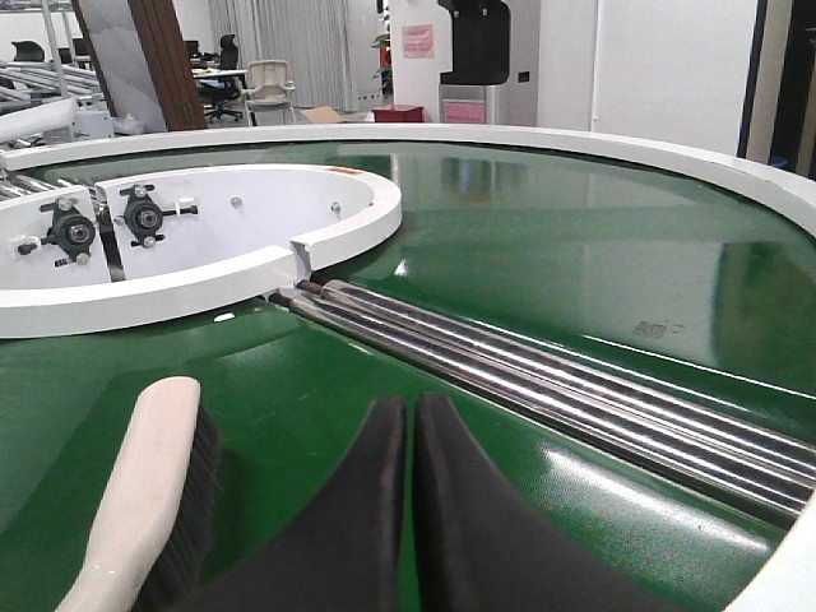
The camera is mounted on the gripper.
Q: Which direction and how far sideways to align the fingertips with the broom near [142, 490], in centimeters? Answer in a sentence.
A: Measured left/right from the fingertips, the broom near [142, 490] sits 12.0 centimeters to the left.
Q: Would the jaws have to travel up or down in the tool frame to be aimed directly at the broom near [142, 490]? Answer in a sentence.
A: In gripper coordinates, the vertical direction toward the broom near [142, 490] is down.
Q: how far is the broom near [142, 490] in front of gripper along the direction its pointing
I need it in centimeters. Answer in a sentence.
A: For the fingertips to be even with the broom near [142, 490], the arm must advance 13.6 centimeters.
